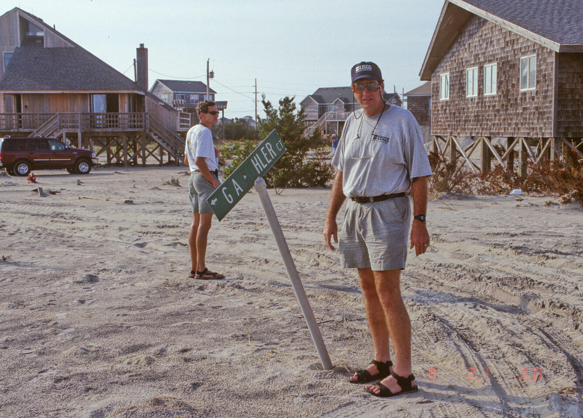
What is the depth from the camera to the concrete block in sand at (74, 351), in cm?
446.9
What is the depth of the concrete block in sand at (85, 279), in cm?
698.4
